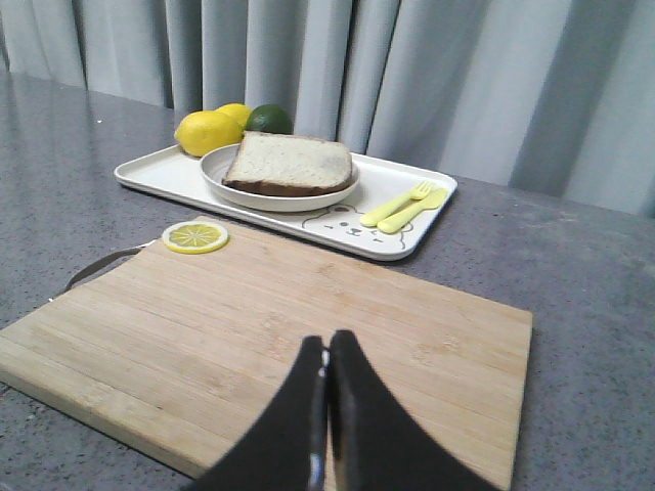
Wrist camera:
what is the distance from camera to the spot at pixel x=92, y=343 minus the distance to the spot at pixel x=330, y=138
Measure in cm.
-48.2 cm
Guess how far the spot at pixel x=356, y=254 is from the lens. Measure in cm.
50.0 cm
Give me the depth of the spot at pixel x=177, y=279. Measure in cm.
40.3 cm
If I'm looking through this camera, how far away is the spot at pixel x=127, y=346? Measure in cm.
33.0 cm
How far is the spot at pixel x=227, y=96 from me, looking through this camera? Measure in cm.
90.6 cm
